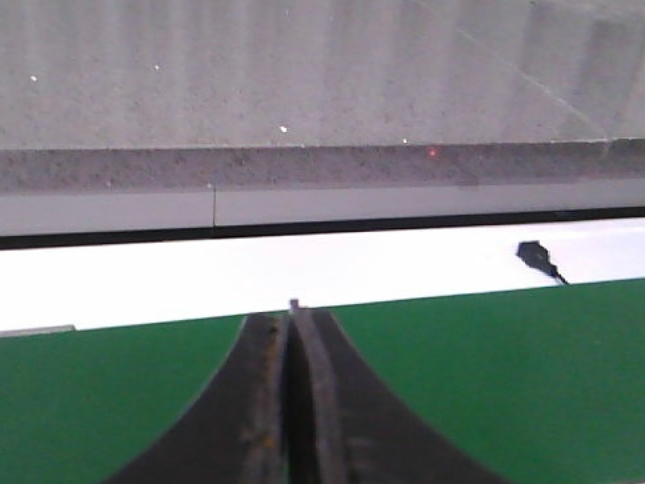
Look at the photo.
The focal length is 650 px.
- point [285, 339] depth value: 11 cm
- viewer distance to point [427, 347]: 41 cm
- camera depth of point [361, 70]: 75 cm
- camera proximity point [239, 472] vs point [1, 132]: Point [239, 472]
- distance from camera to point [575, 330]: 43 cm
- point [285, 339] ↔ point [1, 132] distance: 51 cm
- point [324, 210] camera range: 62 cm
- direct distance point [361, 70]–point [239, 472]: 72 cm
